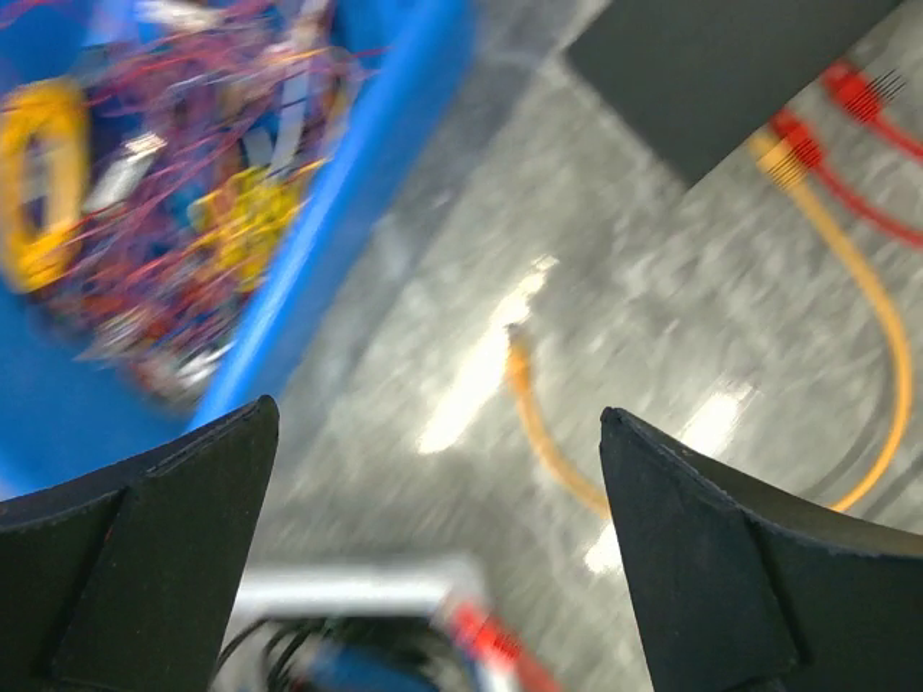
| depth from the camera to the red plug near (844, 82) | 11 inches. |
